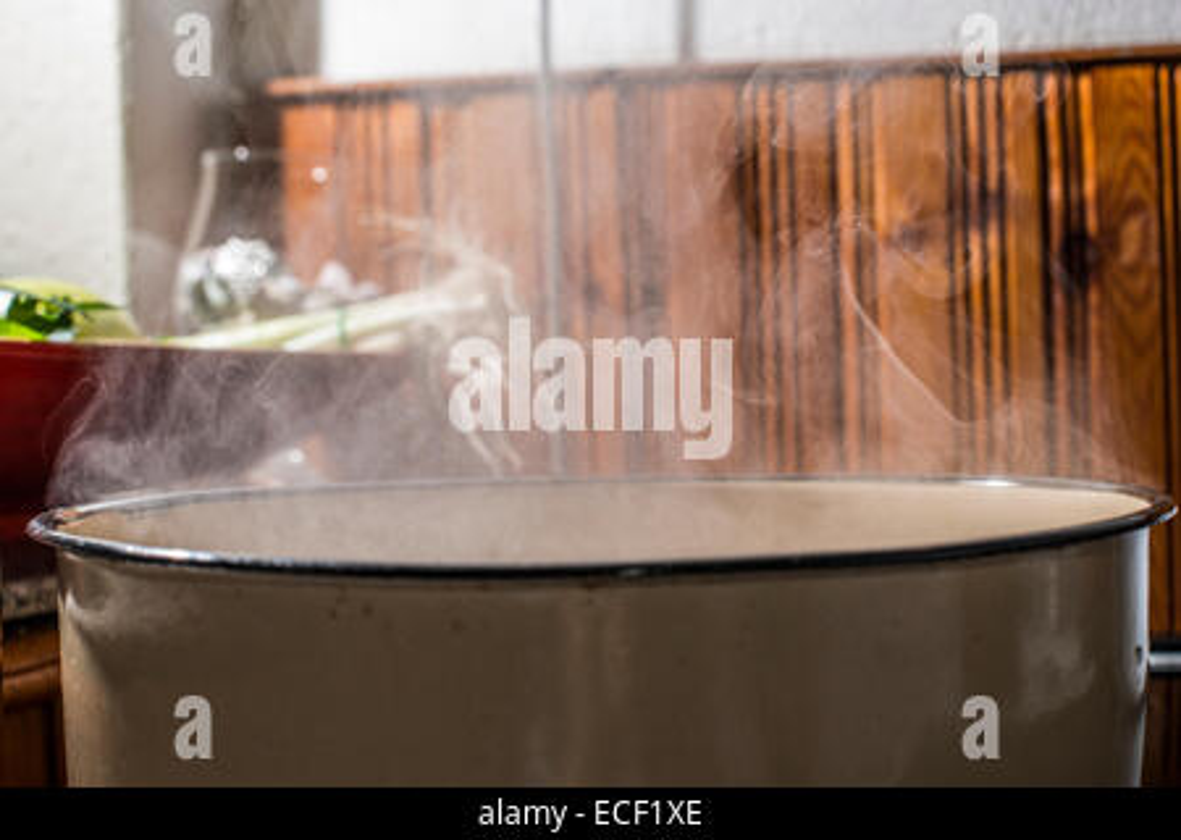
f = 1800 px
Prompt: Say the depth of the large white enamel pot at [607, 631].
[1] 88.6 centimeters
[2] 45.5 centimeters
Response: 2

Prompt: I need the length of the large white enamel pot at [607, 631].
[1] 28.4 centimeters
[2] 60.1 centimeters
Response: 1

